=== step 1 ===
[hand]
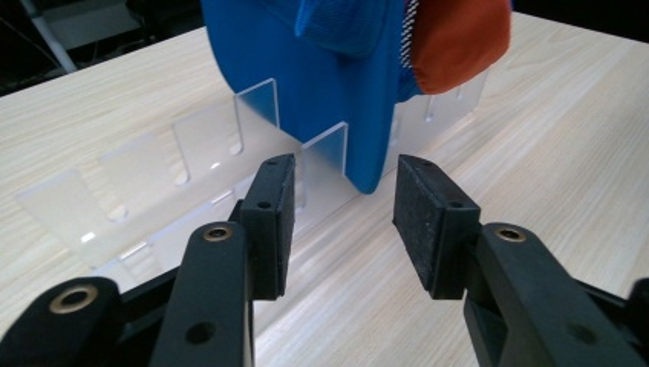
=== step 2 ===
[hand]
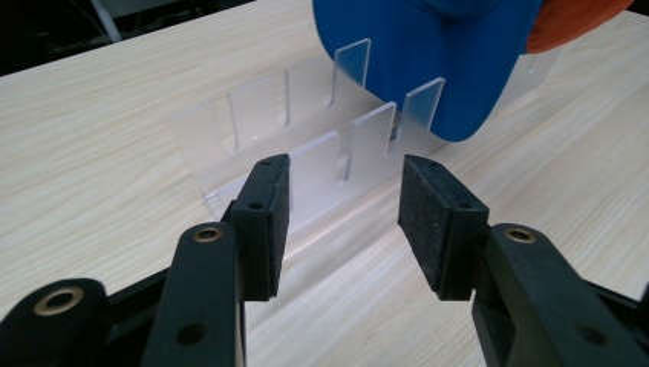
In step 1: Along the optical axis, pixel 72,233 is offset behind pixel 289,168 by 6.6 cm.
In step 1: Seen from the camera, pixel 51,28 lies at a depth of 123.1 cm.
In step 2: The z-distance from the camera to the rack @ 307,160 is 16.1 cm.
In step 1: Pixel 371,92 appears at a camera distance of 14.6 cm.
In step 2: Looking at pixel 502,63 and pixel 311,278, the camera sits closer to pixel 502,63.
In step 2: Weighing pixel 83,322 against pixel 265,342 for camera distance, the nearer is pixel 83,322.
